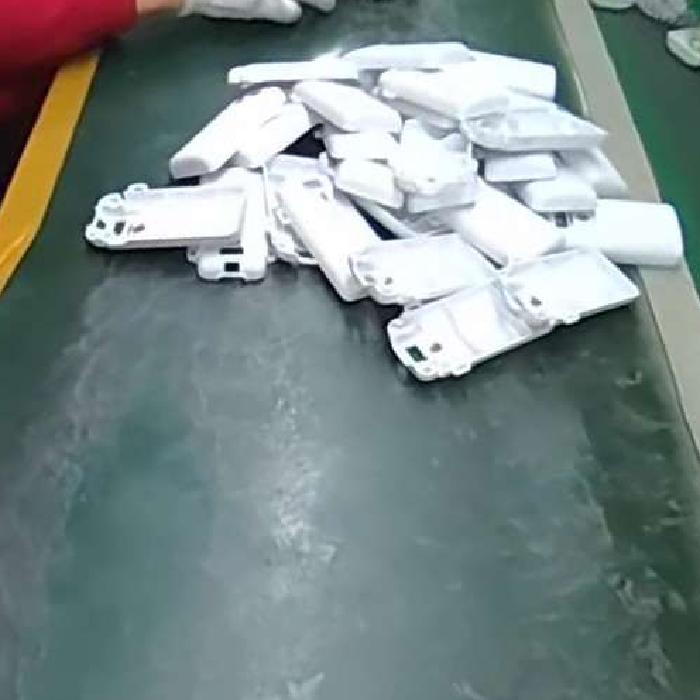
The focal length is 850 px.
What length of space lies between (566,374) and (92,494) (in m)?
0.26

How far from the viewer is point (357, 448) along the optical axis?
44.0cm

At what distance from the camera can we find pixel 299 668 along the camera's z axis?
0.36 metres

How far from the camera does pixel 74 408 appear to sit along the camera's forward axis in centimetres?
43.6

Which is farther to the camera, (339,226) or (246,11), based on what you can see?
(246,11)

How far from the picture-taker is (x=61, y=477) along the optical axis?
0.41 m

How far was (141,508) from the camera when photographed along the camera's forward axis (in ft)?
1.33

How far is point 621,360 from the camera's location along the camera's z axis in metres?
0.49

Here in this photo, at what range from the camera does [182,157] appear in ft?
1.79

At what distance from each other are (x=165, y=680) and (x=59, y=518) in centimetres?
9.3

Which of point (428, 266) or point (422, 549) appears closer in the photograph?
point (422, 549)

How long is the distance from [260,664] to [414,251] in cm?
25.2

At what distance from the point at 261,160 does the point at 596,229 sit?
0.725 feet

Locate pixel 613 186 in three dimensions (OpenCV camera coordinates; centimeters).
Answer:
(17.4, -10.8, 56.0)

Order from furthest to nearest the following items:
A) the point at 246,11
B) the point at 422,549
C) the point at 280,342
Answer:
the point at 246,11
the point at 280,342
the point at 422,549

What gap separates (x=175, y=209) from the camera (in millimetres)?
521

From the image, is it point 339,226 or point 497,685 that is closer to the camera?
point 497,685

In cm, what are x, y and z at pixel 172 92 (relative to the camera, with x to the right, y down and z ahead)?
(-13.4, -19.4, 63.1)

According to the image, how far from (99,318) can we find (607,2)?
57.9 cm

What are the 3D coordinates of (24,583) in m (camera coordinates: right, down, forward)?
(-0.144, 0.103, 0.376)

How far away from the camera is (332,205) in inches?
20.61

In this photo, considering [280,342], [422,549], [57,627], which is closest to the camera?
[57,627]

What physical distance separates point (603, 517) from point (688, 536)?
0.137 ft
